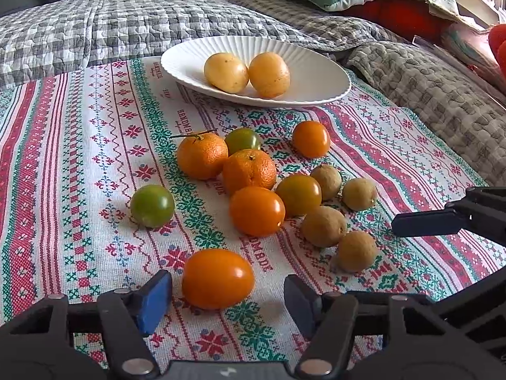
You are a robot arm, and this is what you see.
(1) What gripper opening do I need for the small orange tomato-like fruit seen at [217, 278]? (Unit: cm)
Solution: 3.6 centimetres
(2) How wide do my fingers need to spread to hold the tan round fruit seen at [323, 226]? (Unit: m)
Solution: 0.026 metres
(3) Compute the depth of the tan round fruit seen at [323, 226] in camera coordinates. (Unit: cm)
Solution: 18.0 centimetres
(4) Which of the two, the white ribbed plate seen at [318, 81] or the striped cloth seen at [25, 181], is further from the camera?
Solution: the white ribbed plate
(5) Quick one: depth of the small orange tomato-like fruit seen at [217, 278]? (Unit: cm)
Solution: 14.3 centimetres
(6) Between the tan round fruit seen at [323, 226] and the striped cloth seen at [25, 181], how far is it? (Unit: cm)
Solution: 22.2 centimetres
